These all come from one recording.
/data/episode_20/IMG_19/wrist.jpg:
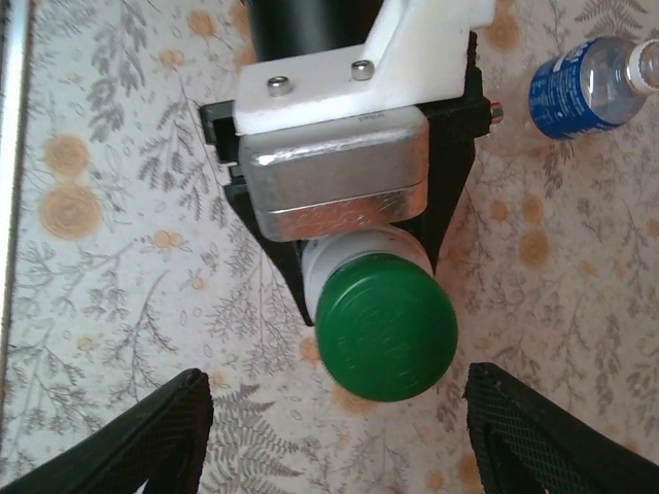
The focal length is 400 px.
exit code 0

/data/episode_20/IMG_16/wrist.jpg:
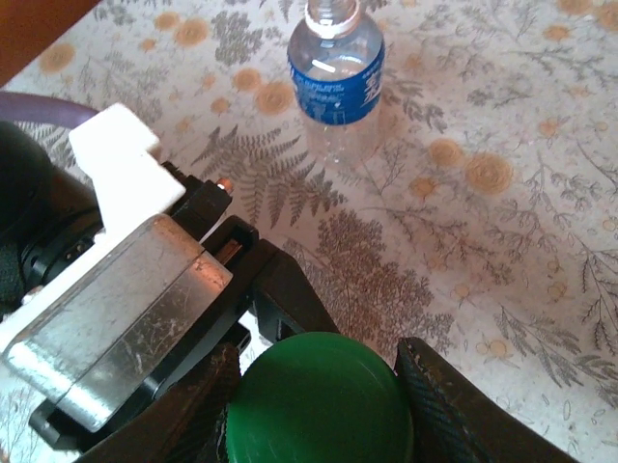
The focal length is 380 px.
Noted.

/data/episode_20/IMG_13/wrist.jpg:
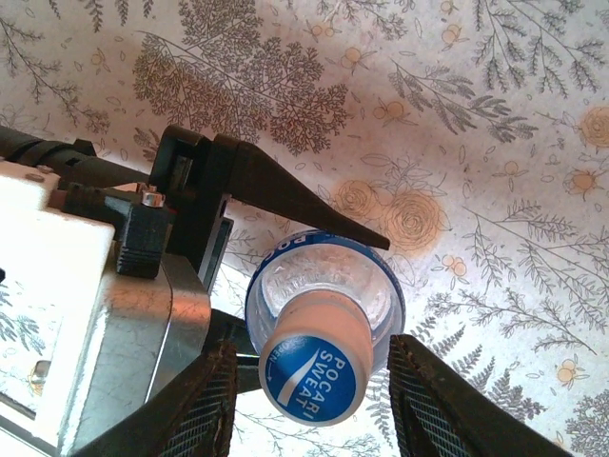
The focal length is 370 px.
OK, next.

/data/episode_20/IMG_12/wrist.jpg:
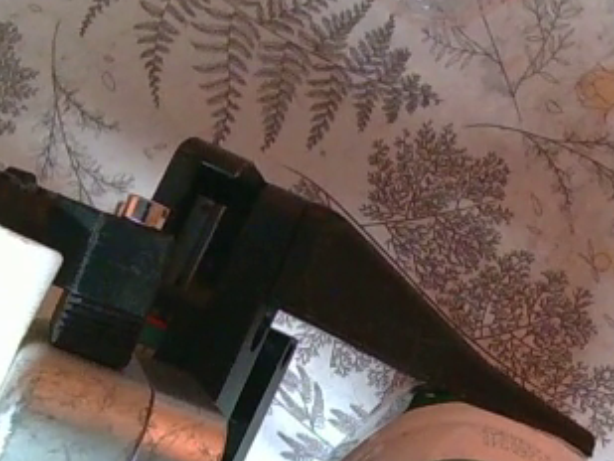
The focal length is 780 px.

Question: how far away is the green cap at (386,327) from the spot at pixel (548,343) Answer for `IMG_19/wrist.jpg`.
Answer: 14.3in

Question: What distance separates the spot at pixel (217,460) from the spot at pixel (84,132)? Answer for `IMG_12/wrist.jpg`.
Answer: 10.3in

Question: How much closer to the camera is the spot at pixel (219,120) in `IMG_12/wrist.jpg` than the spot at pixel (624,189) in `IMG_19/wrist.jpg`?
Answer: 4.3in

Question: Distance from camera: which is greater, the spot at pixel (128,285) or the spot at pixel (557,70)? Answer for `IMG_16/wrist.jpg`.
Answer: the spot at pixel (557,70)

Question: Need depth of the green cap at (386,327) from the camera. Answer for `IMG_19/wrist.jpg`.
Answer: 4.2in

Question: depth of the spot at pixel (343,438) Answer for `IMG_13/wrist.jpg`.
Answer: 10.4in

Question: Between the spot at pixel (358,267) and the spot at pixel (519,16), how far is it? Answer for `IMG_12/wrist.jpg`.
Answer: 7.7in

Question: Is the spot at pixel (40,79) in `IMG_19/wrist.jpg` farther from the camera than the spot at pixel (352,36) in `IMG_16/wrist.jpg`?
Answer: yep

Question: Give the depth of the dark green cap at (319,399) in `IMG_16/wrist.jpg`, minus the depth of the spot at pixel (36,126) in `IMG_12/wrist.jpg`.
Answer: -10.0in

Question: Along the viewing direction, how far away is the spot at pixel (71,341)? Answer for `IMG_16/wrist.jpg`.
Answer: 2.7in

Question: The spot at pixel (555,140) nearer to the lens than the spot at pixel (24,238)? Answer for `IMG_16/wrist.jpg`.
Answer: nope

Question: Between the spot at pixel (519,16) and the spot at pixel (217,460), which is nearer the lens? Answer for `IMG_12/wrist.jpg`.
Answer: the spot at pixel (217,460)

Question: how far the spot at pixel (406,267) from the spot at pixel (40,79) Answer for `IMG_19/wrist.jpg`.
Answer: 12.2in

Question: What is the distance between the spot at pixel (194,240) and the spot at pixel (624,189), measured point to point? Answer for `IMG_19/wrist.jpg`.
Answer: 17.4in

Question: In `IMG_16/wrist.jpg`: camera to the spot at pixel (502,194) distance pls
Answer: 12.1in

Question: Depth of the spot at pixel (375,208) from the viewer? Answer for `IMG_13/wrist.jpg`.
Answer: 10.1in

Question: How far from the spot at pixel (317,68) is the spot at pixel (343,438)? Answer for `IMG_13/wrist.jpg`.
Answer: 10.3in

